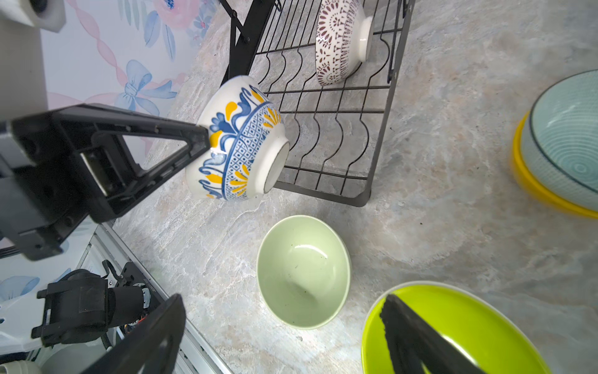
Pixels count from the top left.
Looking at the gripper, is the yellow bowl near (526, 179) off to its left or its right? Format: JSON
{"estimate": "right"}
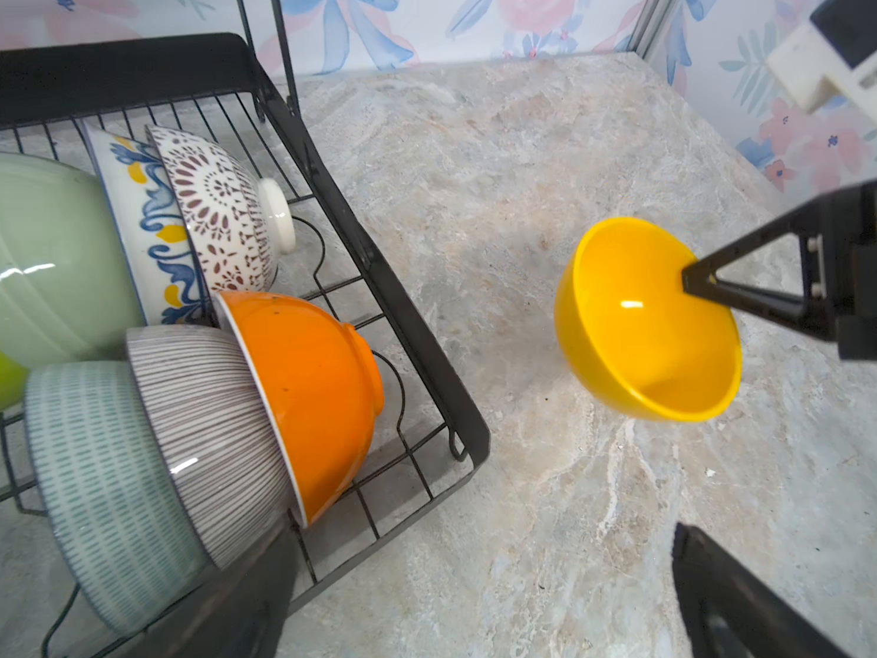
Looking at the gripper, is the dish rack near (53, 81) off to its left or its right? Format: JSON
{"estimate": "left"}
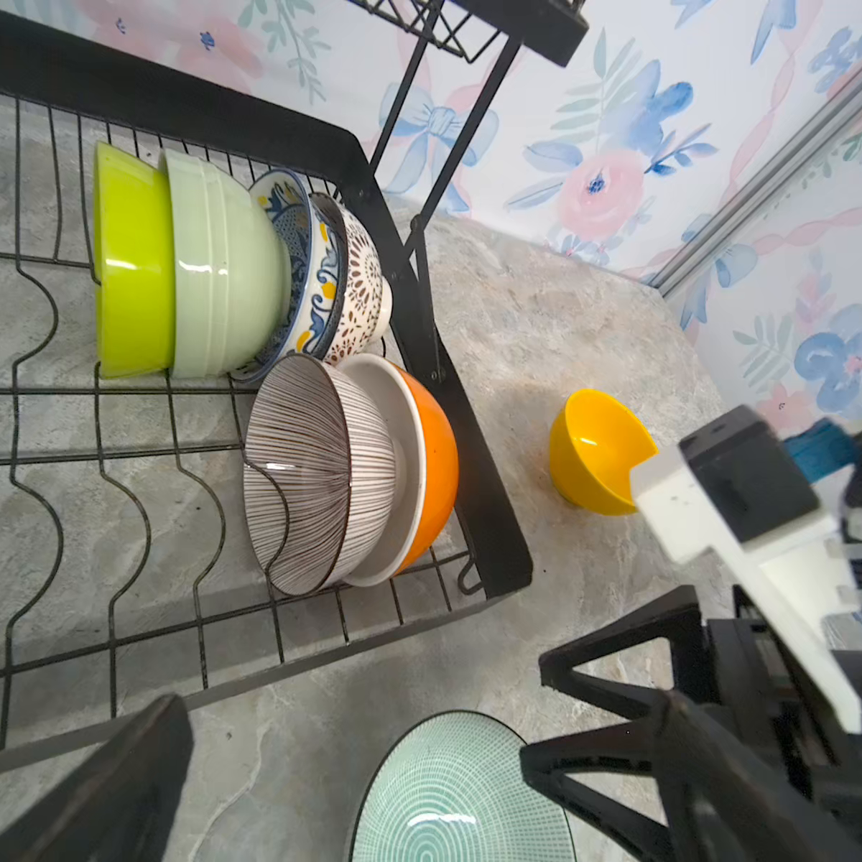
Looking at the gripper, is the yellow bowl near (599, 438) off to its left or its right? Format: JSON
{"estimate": "right"}
